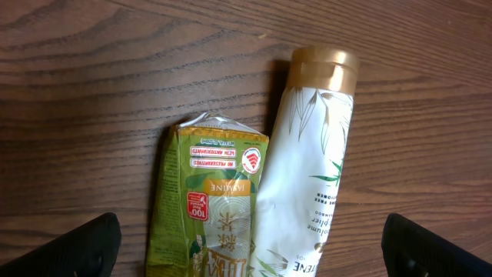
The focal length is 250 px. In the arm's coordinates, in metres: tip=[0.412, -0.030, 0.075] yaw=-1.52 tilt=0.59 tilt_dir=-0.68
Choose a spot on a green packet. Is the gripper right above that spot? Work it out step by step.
Green packet: at (216, 148)
Where the gripper would land: (214, 201)
Gap right in the image ~ 0.000 m
Gap up in the image ~ 0.027 m
Image right, in the arm's axes = (cos(yaw), sin(yaw)) = (cos(-1.52), sin(-1.52)) = (0.051, -0.999)
Image up, in the arm's axes = (-sin(yaw), cos(yaw)) = (0.999, 0.051)
Move = gap right * image right + gap up * image up = 0.000 * (0.051, -0.999) + 0.027 * (0.999, 0.051) = (0.027, 0.001) m
Target = tip + move = (0.412, -0.030) + (0.027, 0.001) = (0.439, -0.029) m
Distance to move = sqrt(0.027**2 + 0.001**2) = 0.027 m
Lined up (within 0.02 m)? 0.027 >= 0.02, so no
